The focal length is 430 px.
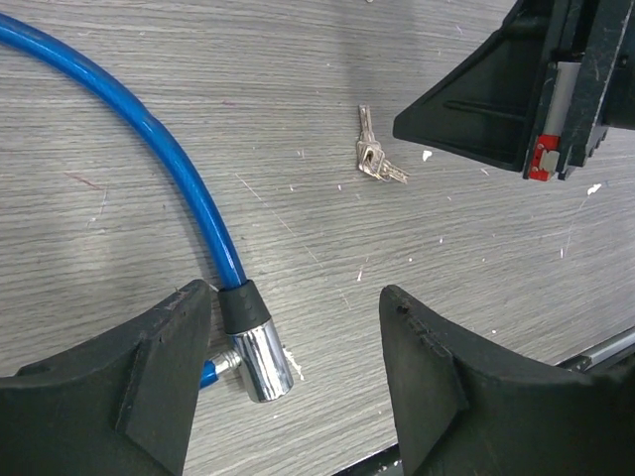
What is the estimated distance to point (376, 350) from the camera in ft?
0.915

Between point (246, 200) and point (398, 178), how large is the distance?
11.4 cm

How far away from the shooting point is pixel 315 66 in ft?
0.871

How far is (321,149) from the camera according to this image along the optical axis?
0.870ft

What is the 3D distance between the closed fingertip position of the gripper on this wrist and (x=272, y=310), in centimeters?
9.6

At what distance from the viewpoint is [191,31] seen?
0.225m

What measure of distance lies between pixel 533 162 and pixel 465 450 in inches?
5.90

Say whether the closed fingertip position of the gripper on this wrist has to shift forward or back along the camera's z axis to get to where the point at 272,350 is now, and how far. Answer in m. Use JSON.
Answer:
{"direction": "forward", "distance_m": 0.064}

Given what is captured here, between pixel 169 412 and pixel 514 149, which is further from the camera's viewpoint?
pixel 514 149

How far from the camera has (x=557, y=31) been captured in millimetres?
173

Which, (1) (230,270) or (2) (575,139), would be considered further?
(1) (230,270)

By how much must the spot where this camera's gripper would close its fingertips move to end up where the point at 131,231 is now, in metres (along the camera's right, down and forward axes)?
(-0.082, -0.022, 0.054)

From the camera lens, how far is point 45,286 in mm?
183

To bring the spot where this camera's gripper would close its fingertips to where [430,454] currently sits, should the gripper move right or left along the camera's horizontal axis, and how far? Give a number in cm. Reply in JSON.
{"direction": "right", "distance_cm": 3.2}

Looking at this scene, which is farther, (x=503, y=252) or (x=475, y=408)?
(x=503, y=252)

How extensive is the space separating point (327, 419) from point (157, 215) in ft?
0.509

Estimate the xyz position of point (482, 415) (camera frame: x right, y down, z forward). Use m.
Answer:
(0.025, 0.027, 0.065)

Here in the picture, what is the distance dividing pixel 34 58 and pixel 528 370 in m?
0.222

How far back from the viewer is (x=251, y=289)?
21.2cm

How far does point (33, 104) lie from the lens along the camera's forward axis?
184mm

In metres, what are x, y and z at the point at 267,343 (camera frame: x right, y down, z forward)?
(-0.025, 0.052, 0.211)

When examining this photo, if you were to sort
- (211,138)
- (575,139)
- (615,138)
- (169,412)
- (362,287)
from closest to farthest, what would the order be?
1. (169,412)
2. (575,139)
3. (211,138)
4. (362,287)
5. (615,138)

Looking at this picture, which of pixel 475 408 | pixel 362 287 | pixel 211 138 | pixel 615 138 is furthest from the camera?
pixel 615 138

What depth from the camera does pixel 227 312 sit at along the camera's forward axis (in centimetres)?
20.9

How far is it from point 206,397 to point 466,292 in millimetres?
207

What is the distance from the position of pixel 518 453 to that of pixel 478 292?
0.958 feet

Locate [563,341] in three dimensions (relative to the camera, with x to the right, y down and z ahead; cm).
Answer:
(22.2, 9.4, 39.3)
